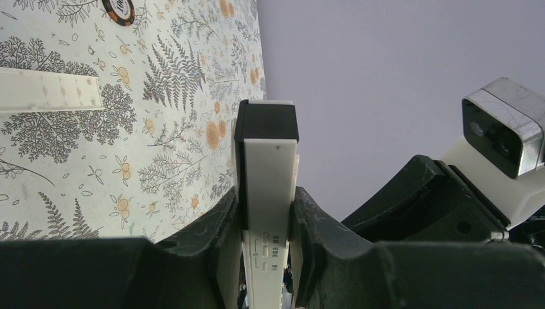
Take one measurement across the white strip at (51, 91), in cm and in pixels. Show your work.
True size ≈ 2.9 cm
Edges: (51, 73), (51, 111)
Size in the image = 111 − 73 = 38 px
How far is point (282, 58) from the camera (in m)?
0.792
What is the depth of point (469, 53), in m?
0.681
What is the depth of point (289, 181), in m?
0.107
